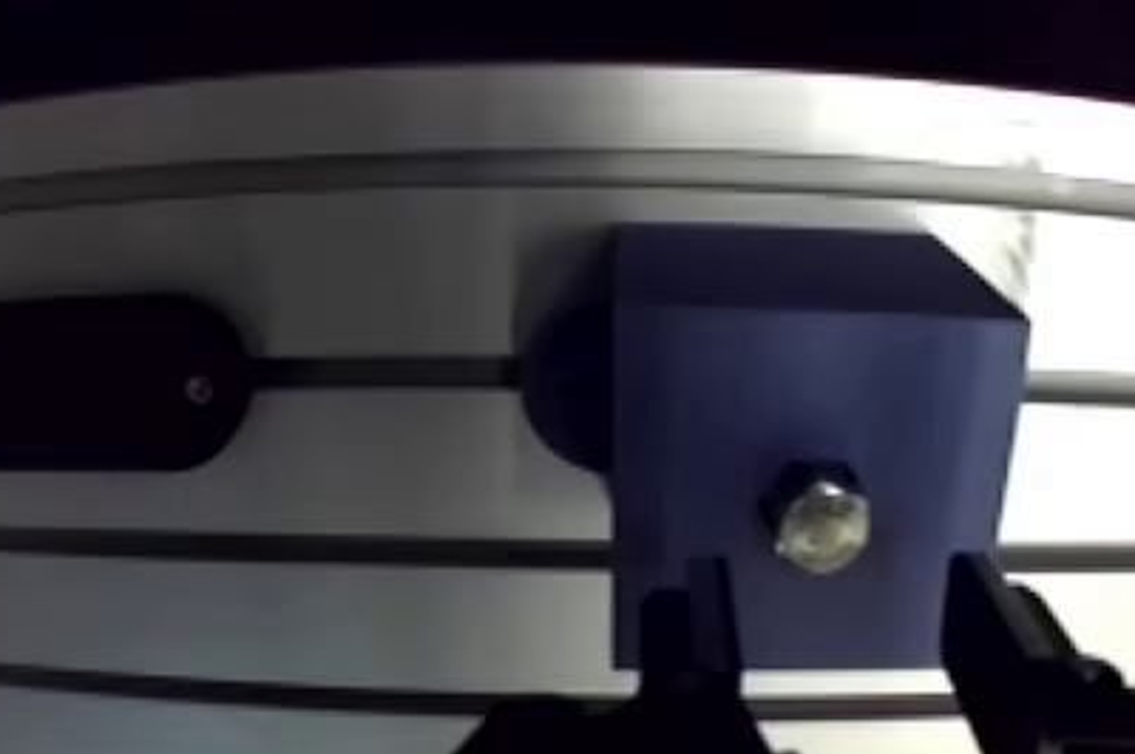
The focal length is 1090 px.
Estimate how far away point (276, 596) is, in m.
0.29
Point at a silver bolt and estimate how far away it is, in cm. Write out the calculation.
Pixel: (818, 522)
Endpoints: (788, 559), (856, 491)
Apparent size = √((856 - 788)² + (559 - 491)²) = 96 px
Physical size ≈ 1.7 cm
Depth = focal length × physical size / apparent size = 1090 × 1.7 / 96 = 19.3 cm
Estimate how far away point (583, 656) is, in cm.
29.8
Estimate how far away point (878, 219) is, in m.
0.25
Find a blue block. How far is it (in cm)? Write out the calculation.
Pixel: (812, 344)
Endpoints: (611, 447), (1011, 447)
Apparent size = 1011 - 611 = 400 px
Physical size ≈ 7.1 cm
Depth = focal length × physical size / apparent size = 1090 × 7.1 / 400 = 19.3 cm
